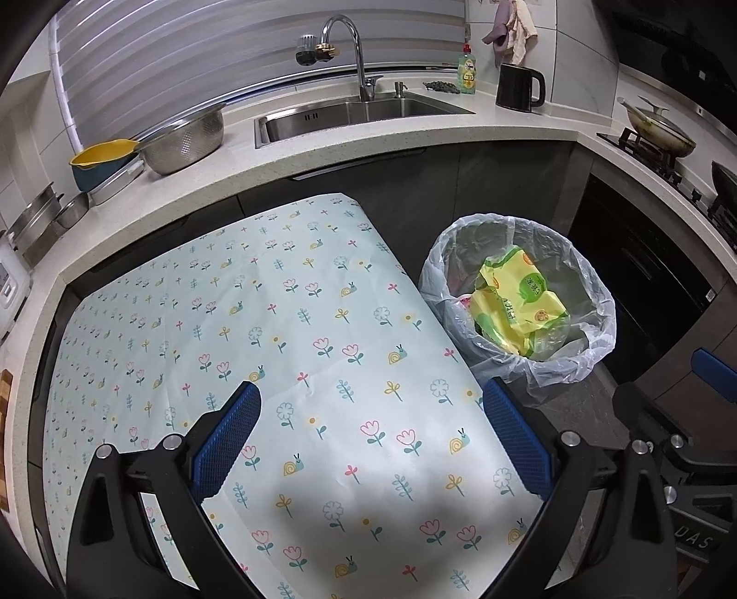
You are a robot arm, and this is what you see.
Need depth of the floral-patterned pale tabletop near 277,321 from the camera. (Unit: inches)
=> Approximately 11.8in.
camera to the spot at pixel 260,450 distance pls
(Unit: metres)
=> Approximately 0.209m.
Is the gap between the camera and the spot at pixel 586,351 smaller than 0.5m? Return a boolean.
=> True
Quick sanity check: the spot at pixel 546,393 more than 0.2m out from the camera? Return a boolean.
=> True
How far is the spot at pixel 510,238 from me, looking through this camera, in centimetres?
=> Approximately 39.4cm.
